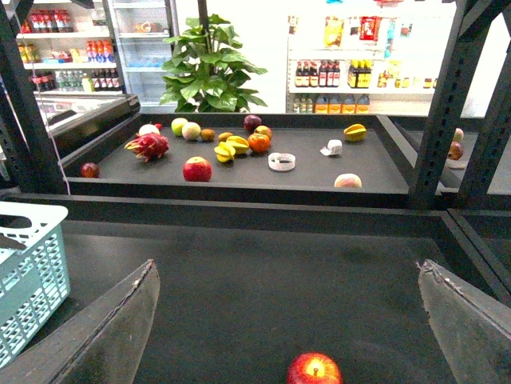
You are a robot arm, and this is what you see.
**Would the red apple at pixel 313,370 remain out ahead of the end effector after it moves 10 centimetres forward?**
Yes

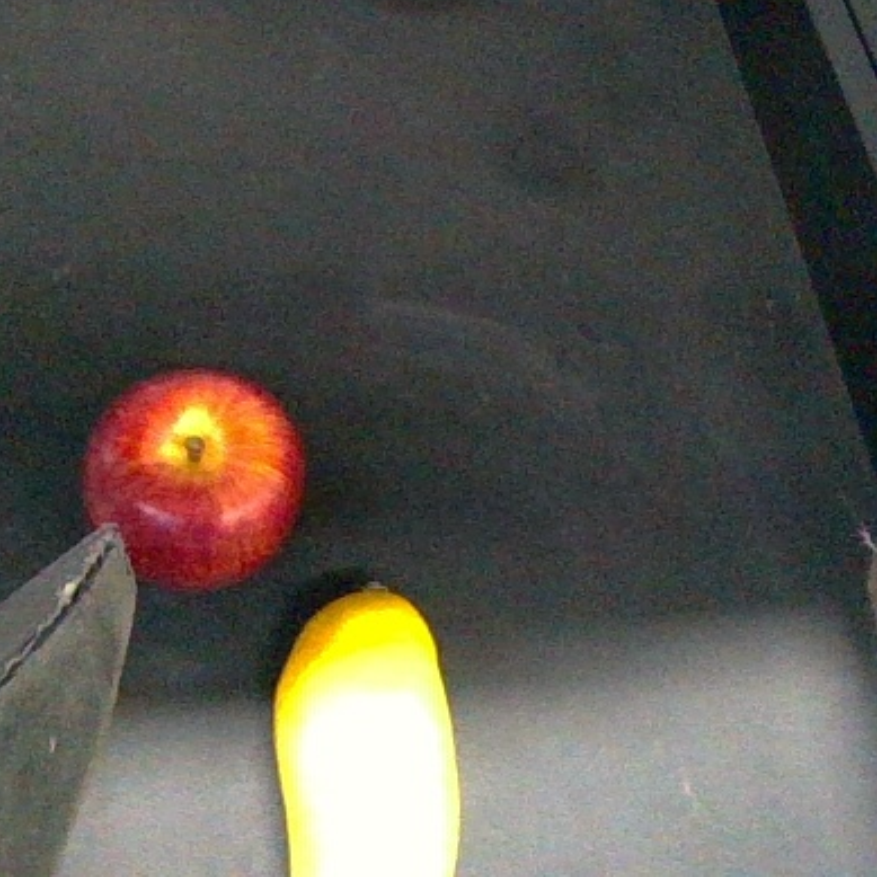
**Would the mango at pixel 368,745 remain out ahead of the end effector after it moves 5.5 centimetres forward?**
Yes

